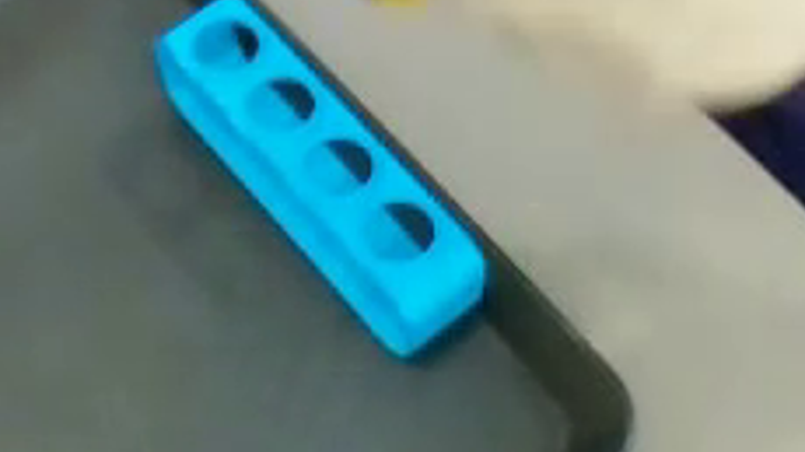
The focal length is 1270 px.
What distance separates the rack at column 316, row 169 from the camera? Its depth is about 50.7 centimetres.
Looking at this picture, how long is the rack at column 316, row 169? 17.8 centimetres or so.
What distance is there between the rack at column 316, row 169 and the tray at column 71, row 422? Roughly 15.0 centimetres.
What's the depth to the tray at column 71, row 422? The tray at column 71, row 422 sits about 53.7 centimetres away.
